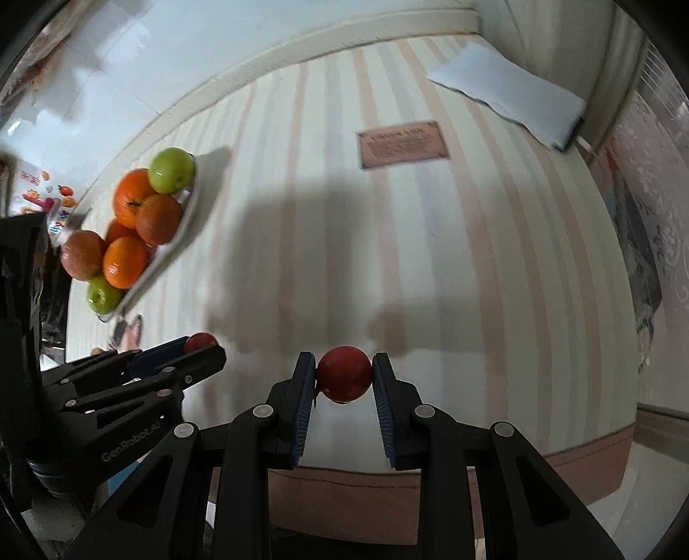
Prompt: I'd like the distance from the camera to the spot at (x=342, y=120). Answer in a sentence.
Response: The spot at (x=342, y=120) sits about 22.2 cm away.

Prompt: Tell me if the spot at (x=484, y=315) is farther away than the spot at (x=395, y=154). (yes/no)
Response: No

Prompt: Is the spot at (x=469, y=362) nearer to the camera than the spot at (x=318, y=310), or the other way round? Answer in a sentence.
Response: The spot at (x=469, y=362) is nearer.

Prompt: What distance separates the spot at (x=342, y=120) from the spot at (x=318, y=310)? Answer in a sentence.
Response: The distance is about 18.6 cm.

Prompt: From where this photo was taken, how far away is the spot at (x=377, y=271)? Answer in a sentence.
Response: It's about 17.9 cm away.

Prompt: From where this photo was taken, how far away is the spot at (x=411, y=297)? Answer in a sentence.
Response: The camera is 16.8 cm from the spot at (x=411, y=297).

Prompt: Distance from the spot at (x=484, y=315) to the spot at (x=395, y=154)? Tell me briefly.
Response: 14.3 cm

